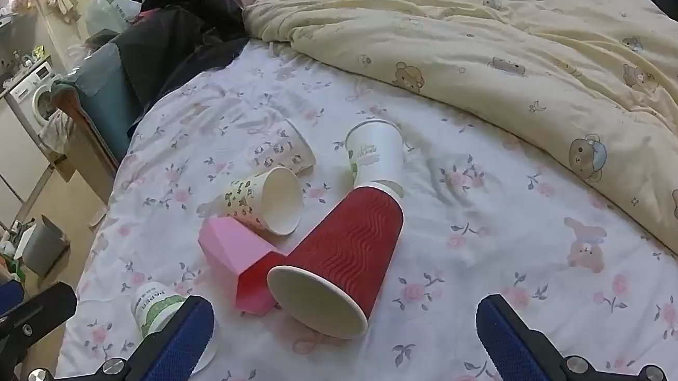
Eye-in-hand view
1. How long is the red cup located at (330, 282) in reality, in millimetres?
~132 millimetres.
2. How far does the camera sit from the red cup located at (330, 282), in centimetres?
~20.6 centimetres.
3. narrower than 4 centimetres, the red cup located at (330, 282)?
Nope.
